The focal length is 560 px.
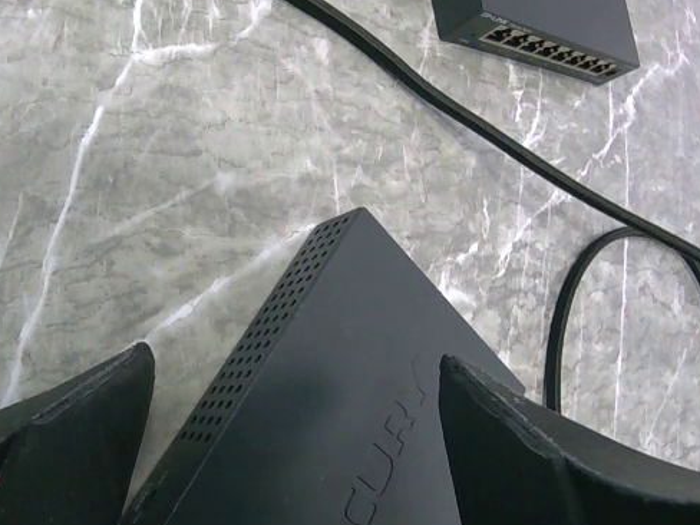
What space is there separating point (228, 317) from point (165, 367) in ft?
0.083

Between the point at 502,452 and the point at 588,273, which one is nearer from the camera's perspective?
the point at 502,452

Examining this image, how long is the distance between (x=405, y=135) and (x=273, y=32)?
6.8 centimetres

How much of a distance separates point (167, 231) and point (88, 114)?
1.53 inches

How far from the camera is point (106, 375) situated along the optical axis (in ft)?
0.386

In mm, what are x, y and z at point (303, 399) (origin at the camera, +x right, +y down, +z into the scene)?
(-13, 37, 149)

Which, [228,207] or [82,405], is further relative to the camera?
[228,207]

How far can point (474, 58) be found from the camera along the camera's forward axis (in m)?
0.287

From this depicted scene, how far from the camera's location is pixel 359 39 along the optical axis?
0.233 metres

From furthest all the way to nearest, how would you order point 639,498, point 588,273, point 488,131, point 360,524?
point 588,273
point 488,131
point 360,524
point 639,498

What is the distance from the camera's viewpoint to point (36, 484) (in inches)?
3.33

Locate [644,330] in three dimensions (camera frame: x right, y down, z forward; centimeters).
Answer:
(17.7, 4.2, 34.6)

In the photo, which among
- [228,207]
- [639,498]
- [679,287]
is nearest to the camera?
[639,498]

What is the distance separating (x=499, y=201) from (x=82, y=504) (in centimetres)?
22.6

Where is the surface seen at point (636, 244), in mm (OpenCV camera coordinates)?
(179, -11, 362)

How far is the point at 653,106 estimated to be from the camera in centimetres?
42.7

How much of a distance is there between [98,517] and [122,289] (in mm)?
62

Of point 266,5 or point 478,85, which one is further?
point 478,85

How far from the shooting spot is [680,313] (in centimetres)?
38.5

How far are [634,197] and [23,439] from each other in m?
0.381

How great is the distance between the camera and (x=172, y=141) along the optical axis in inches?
6.70

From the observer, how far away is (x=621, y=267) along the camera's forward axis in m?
0.343

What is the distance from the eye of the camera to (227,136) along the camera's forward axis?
18.3 cm
